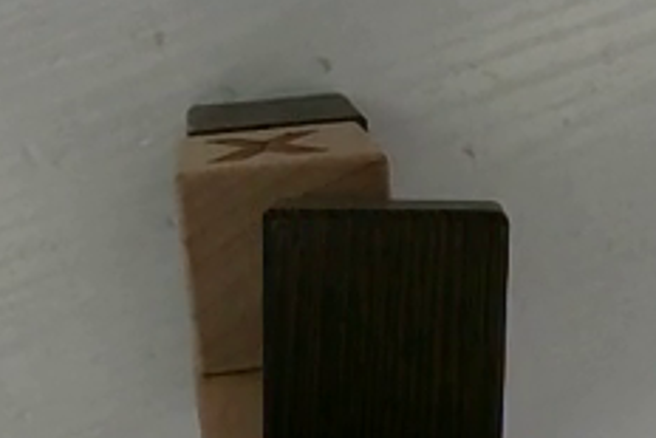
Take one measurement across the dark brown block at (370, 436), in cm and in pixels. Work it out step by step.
Physical size ≈ 2.9 cm
Edge pixels: (267, 436), (499, 436)
Apparent size = 499 - 267 = 232 px
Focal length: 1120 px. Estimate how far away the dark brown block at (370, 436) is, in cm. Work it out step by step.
Depth = focal length * physical size / apparent size = 1120 * 2.9 / 232 = 14.0 cm
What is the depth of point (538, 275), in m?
0.22
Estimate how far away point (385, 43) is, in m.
0.20
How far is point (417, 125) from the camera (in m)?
0.21
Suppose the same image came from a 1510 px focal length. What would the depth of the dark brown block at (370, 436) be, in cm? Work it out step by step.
Depth = focal length * physical size / apparent size = 1510 * 2.9 / 232 = 18.9 cm
